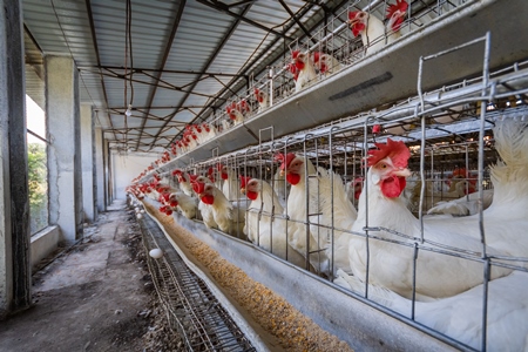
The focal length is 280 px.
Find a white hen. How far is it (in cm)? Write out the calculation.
Pixel: (406, 223)
Endpoints: (364, 190), (472, 286)
Size in the image = √((472 - 364)² + (286 - 190)²) = 144 px
Real size ≈ 21.0 cm
Depth = focal length × real size / size in the image = 280 × 21.0 / 144 = 40.8 cm
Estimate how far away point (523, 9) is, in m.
0.369
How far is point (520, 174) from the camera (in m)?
0.497
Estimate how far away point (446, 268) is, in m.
0.383
